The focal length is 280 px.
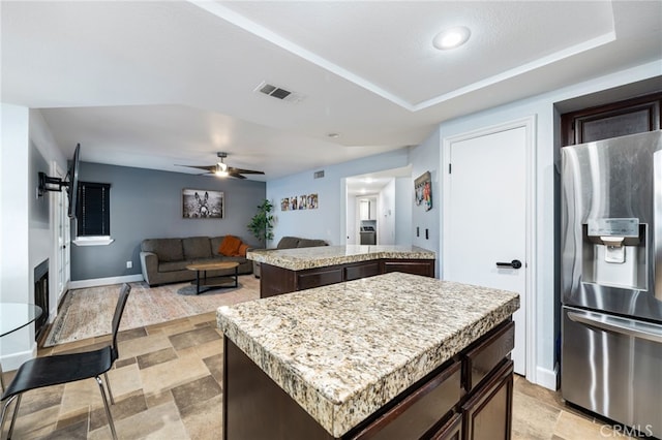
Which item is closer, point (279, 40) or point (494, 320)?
point (494, 320)

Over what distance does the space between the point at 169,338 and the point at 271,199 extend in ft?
15.7

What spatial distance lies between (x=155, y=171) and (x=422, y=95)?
18.8 feet

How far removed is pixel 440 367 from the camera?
815 mm

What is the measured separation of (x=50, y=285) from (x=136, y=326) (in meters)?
1.16

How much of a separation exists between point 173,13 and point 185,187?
18.4ft

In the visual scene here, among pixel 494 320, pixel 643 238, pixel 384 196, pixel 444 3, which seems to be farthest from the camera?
pixel 384 196

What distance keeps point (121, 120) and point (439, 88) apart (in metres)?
3.26

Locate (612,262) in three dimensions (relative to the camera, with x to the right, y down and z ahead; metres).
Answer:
(1.75, 0.27, 1.72)

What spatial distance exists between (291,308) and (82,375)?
4.25 ft

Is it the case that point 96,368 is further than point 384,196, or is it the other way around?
point 384,196

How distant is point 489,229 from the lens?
240 centimetres

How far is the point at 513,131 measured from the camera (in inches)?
89.3

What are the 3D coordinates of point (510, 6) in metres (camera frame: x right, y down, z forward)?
(0.86, -1.02, 1.33)

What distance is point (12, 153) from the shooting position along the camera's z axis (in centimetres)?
227

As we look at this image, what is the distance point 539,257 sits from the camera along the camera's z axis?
214cm

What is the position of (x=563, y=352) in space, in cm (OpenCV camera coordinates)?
(158, 91, 189)

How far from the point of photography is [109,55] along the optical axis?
156cm

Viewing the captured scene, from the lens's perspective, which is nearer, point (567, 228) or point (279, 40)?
point (279, 40)

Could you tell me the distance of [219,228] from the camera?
6766mm

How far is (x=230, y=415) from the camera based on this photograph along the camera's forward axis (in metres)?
1.01

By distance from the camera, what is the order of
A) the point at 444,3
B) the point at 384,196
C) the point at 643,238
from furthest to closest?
the point at 384,196, the point at 643,238, the point at 444,3

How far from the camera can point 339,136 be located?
3168mm
